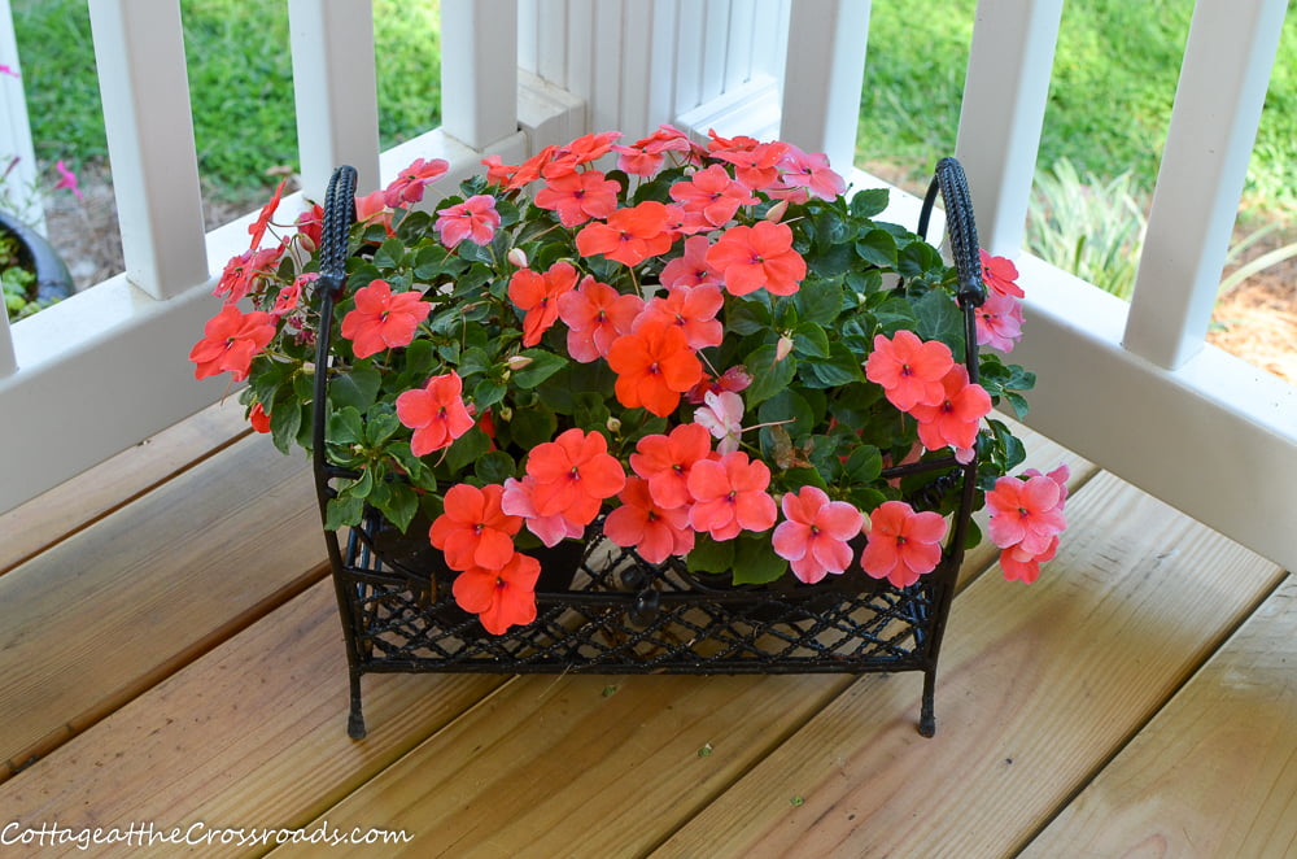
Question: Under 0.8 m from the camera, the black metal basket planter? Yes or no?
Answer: no

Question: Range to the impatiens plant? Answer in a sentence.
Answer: From the look of it, the impatiens plant is 1.35 m from the camera.

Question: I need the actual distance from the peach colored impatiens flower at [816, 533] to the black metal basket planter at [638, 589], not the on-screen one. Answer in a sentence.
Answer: The real-world distance between the peach colored impatiens flower at [816, 533] and the black metal basket planter at [638, 589] is approximately 0.19 m.

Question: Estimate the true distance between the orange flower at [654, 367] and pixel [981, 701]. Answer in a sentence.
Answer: In the real scene, the orange flower at [654, 367] and pixel [981, 701] are separated by 0.42 m, point to point.

